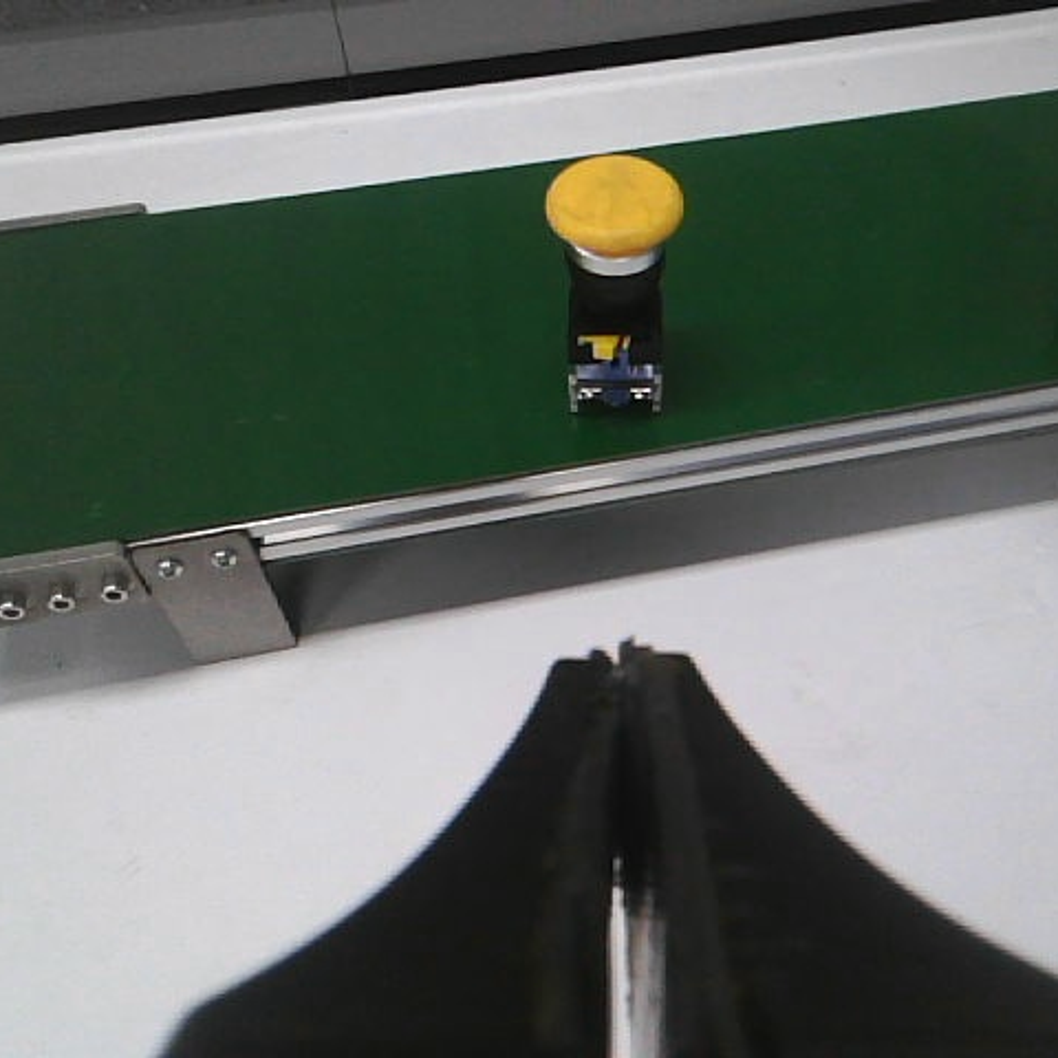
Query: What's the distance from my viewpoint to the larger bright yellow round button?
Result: 298 mm.
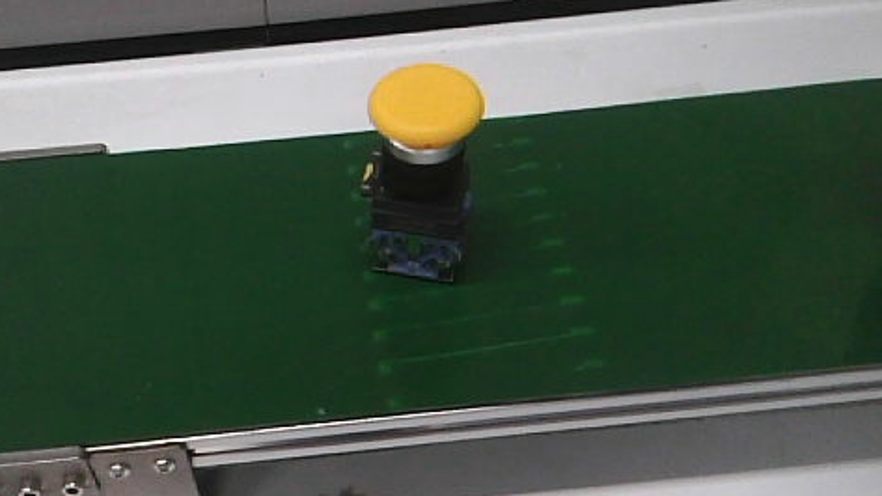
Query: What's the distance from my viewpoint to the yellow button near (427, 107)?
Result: 299 mm.
